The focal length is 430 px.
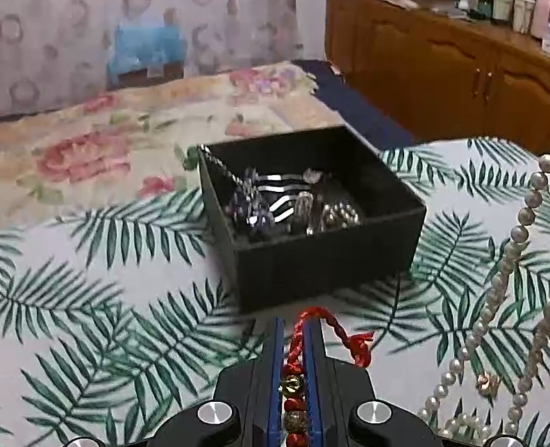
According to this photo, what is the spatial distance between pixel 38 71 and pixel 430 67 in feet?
5.72

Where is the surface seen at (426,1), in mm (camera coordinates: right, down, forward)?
(622, -927, 1529)

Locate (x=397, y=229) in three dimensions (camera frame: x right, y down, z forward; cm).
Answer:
(7.9, 0.4, 26.8)

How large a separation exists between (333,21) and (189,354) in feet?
7.28

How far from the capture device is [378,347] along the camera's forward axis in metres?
0.25

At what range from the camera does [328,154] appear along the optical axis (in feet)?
1.18

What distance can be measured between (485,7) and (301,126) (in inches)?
44.02

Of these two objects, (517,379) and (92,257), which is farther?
(92,257)

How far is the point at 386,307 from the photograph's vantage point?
274 millimetres

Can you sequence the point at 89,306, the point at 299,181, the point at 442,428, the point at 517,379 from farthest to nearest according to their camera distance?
the point at 299,181 > the point at 89,306 > the point at 517,379 > the point at 442,428

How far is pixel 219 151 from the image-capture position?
1.092 ft

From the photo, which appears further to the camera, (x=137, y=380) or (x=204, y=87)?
(x=204, y=87)

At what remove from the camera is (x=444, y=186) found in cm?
38.8

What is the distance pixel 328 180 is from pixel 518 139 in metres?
1.20

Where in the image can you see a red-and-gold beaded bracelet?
[295,416]

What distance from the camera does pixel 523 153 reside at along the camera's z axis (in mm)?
447

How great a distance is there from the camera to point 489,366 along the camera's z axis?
9.20 inches

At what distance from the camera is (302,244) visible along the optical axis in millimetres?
247
